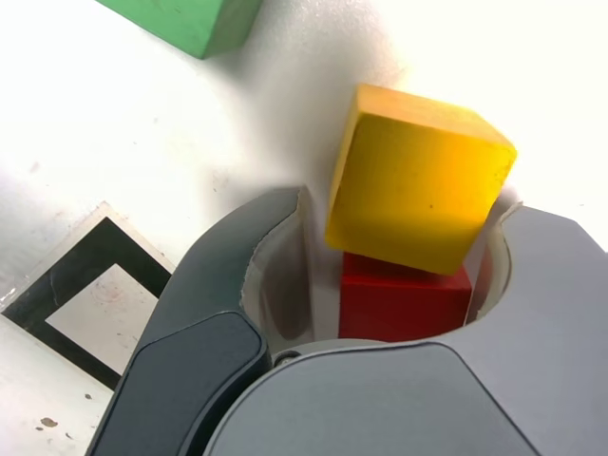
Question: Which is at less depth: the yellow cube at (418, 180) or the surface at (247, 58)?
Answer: yellow cube at (418, 180)

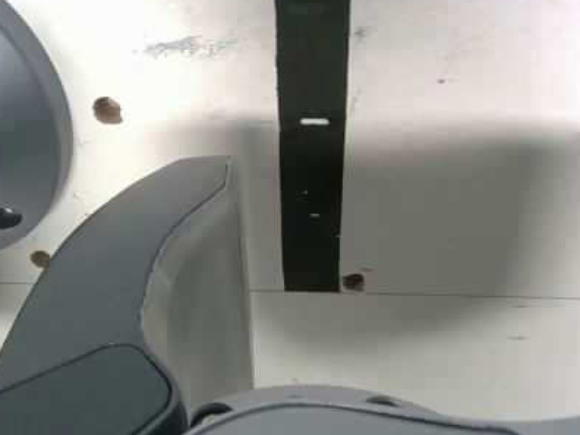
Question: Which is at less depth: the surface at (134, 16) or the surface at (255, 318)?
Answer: surface at (134, 16)

